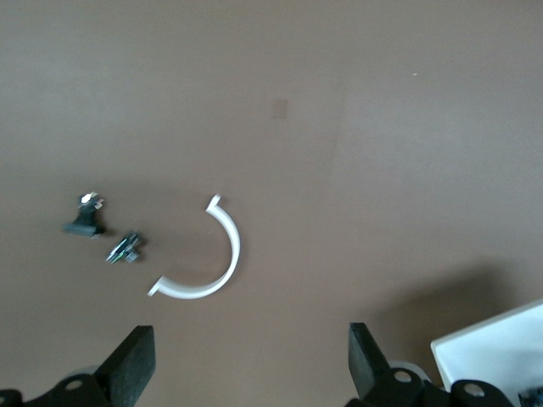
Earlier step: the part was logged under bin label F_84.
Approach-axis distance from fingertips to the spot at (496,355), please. 24.0 centimeters.
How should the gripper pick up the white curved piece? Close the fingers gently across the middle of its arc, keeping them just above the surface.
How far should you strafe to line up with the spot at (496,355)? Right by 29.4 centimeters.
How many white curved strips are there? Just one
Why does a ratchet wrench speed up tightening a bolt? It turns the bolt in one direction and swings back freely, so you needn't lift it off and reset it.
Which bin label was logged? F_84
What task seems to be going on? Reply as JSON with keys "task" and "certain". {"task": "picking up small parts from a flat surface", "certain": false}
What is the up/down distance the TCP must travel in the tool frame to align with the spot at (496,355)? Down by 14.9 centimeters.
